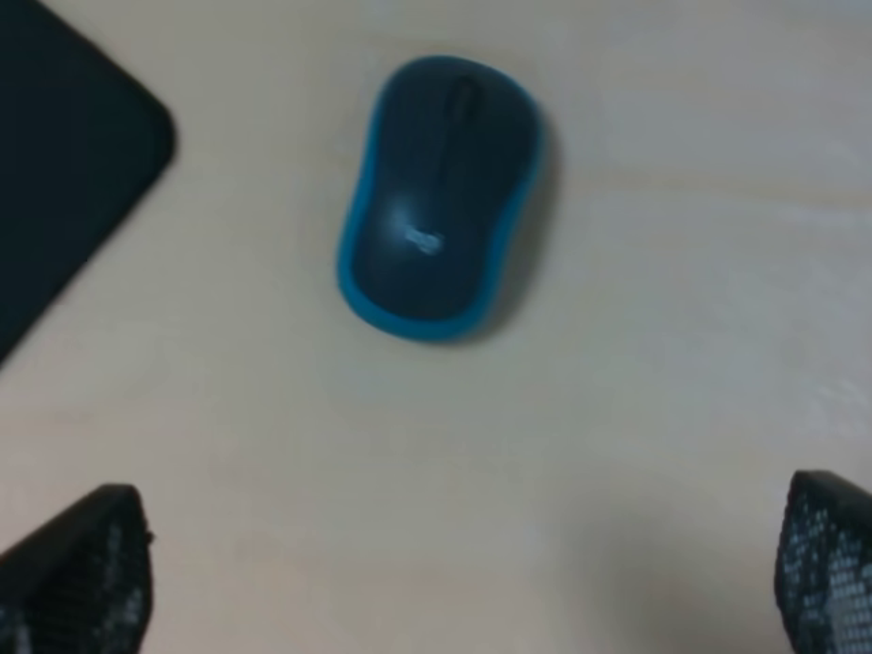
How far off is the mouse at <453, 153> from whoever took this picture? Use inches.
=> Its depth is about 10.5 inches.
Is my end effector aligned on the mouse at <453, 153> inside 0.43 inches?
=> no
